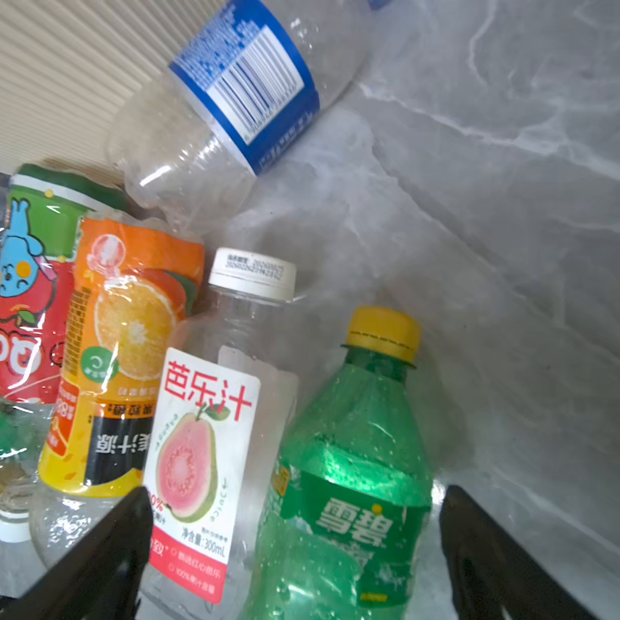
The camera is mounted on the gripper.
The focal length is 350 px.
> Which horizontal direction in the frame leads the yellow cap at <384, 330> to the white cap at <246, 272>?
left
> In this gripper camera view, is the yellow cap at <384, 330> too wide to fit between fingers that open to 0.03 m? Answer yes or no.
no
